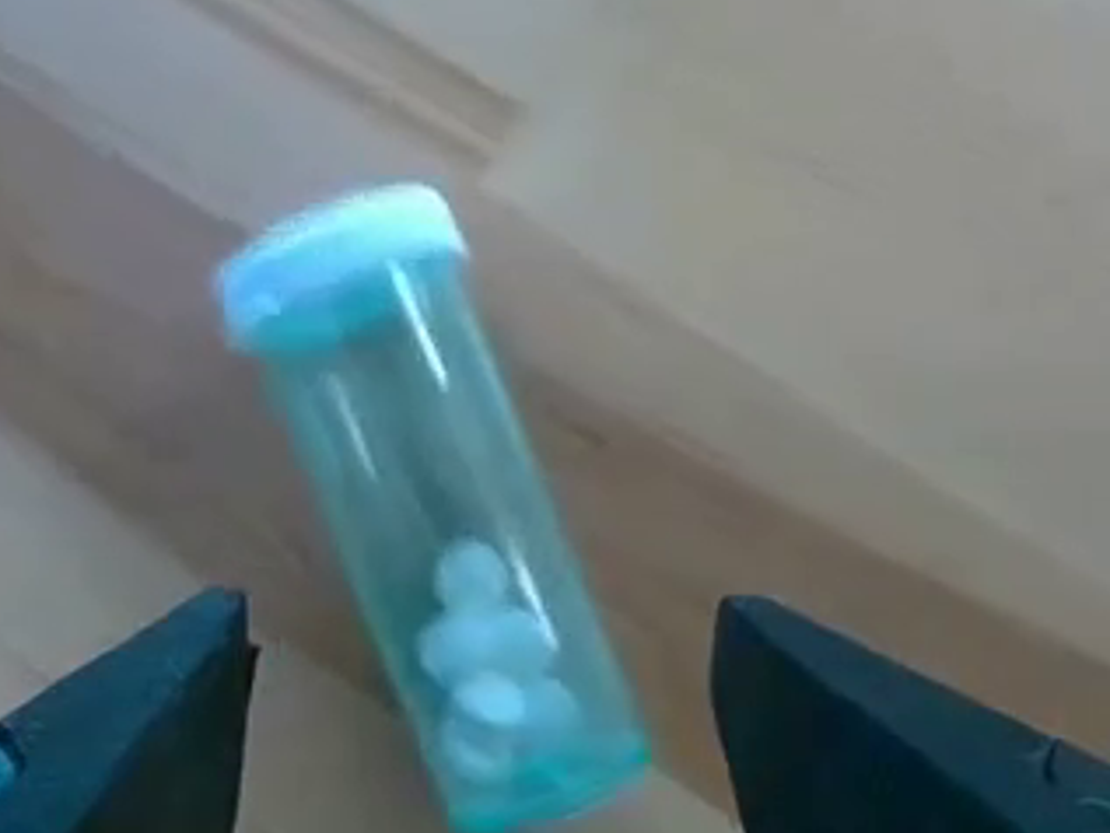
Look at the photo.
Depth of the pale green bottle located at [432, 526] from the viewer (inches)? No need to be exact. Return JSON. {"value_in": 5}
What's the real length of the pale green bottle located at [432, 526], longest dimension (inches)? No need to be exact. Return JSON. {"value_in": 3}
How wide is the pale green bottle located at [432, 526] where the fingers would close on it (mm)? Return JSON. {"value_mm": 24}
